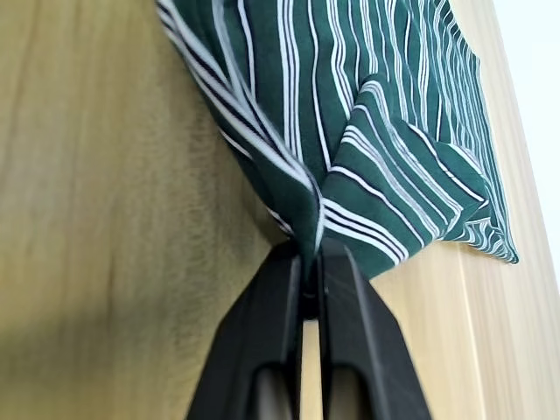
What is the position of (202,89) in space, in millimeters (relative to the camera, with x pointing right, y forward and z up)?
(-35, 111, 56)

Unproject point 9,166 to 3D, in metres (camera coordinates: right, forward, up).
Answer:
(-0.079, 0.074, 0.016)

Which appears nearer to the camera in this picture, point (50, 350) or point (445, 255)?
point (50, 350)

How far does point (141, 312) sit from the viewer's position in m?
0.09

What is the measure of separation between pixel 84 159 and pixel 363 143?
4.88 inches

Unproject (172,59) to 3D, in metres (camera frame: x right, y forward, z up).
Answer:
(-0.046, 0.108, 0.066)

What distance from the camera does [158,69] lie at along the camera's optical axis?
10.5 centimetres

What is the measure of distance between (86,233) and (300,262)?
0.07 m

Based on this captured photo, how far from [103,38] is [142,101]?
0.079 ft

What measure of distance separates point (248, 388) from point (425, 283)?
0.634ft

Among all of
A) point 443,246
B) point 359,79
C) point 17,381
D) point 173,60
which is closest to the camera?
point 17,381

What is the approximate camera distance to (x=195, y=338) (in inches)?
3.81

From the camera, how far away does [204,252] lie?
0.10m

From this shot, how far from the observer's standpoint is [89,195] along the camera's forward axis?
0.278 ft

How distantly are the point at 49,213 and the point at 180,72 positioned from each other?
72 millimetres

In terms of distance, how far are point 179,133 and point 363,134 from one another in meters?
0.10

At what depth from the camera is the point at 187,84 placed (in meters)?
0.11

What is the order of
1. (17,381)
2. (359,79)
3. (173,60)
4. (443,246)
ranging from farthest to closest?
(443,246) → (359,79) → (173,60) → (17,381)

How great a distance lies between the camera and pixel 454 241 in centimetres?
24.0

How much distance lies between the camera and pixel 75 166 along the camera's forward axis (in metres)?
0.08

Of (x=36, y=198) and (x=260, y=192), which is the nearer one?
(x=36, y=198)

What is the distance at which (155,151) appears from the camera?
0.10 meters
